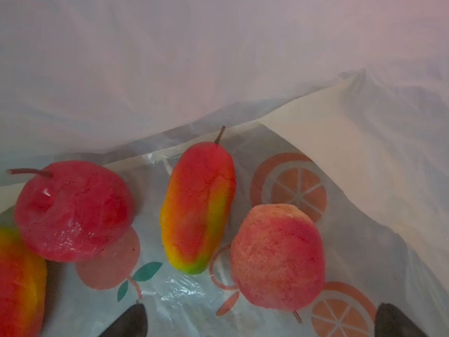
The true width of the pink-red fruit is 56 mm.
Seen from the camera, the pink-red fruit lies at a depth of 148 mm.
